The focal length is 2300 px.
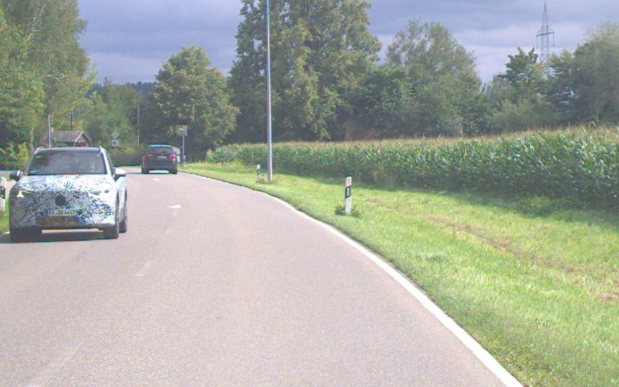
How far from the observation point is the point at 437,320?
20597 millimetres

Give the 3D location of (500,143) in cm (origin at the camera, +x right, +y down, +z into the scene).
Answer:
(628, -161, 7553)

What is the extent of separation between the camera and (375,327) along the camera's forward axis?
1982cm

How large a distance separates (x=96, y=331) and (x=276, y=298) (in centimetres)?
490

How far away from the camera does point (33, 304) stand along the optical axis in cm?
2305

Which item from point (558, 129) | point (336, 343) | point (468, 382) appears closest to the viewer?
point (468, 382)

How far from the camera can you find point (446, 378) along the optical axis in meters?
15.6

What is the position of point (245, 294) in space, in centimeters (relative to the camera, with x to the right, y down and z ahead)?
(-67, 106, 2423)

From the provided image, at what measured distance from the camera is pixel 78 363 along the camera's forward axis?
16.3 metres

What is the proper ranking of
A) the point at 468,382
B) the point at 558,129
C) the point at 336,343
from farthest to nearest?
1. the point at 558,129
2. the point at 336,343
3. the point at 468,382

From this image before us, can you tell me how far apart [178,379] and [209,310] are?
635 cm

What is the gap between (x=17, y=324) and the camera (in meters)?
20.1

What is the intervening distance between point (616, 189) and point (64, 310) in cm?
3562

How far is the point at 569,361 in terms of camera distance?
16.6 m

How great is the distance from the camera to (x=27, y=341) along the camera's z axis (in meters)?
18.5

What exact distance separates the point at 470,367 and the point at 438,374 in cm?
58

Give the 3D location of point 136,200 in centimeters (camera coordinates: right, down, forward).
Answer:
(-305, 13, 4049)

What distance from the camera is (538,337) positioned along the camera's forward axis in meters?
18.4

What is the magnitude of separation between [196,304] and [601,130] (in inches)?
1450

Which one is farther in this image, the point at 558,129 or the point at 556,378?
the point at 558,129

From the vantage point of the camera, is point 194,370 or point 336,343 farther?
point 336,343

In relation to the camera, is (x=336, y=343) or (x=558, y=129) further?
(x=558, y=129)

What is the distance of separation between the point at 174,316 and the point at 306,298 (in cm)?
297
